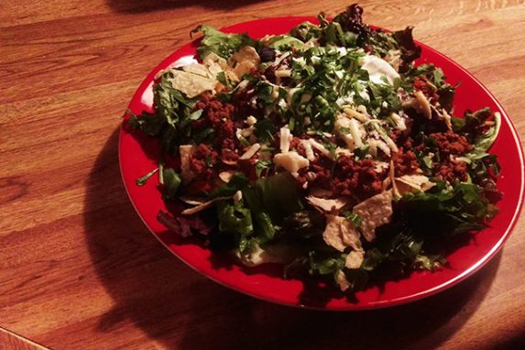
The distance between the camera and the broken tortilla chip near (328, 203) comes out to 52.2 centimeters.
The camera depth at pixel (288, 281) is 48.9 centimeters.
The tortilla chip near (374, 213) lies at roughly 51.7 centimeters from the camera.
The estimated depth of the red plate from the camera is 49.4 centimeters.
Pixel (75, 167) lies at roughly 58.4 centimeters from the camera.
Between the red plate near (270, 276) and the tortilla chip near (374, 213), the distance is 8.3 centimeters.
Pixel (259, 267) appears at a camera distance of 49.8 centimeters.
The distance between the lens and pixel (332, 252) is 50.5 centimeters.
